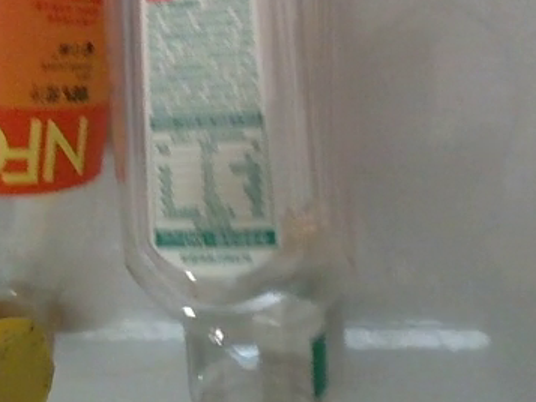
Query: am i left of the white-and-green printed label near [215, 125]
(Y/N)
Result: N.
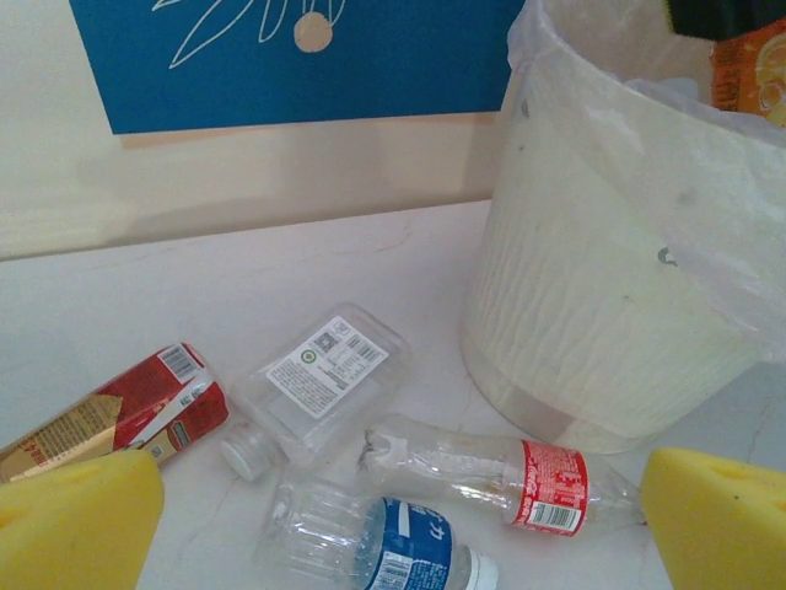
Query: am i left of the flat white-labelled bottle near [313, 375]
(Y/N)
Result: N.
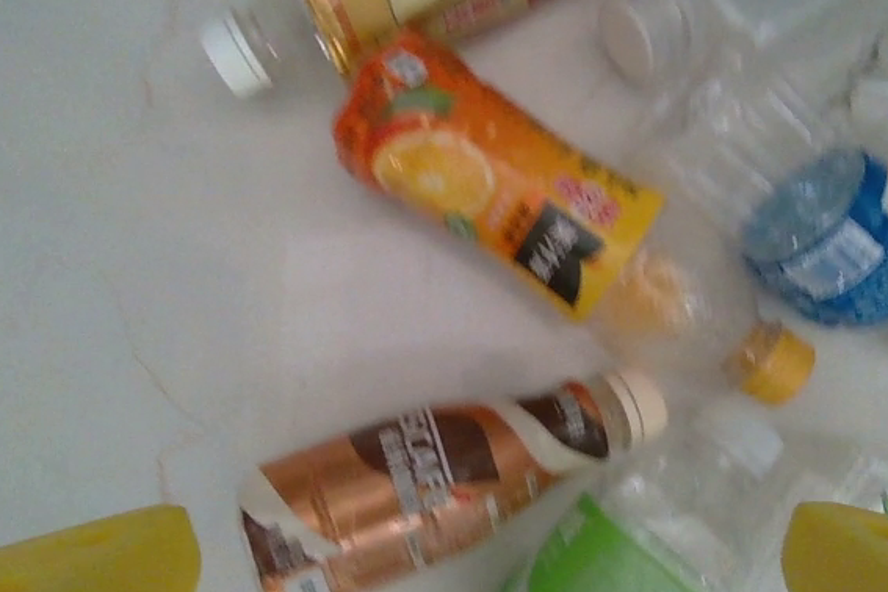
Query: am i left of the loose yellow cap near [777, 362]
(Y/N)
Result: Y.
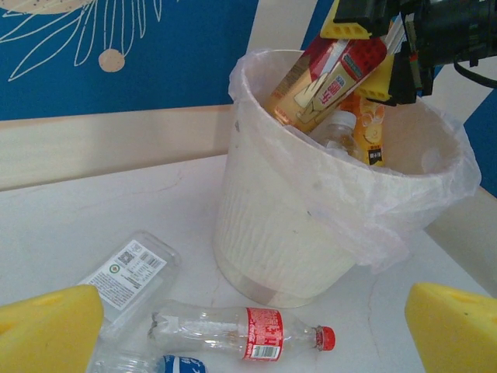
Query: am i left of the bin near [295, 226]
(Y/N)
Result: Y.
